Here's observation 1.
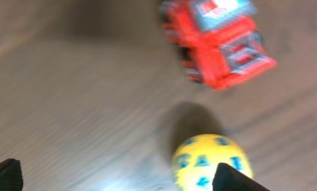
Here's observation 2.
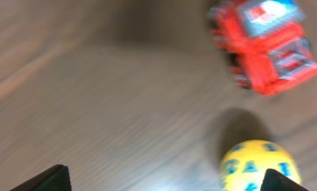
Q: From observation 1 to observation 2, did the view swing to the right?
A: no
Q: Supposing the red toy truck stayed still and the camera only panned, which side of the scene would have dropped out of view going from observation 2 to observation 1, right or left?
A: left
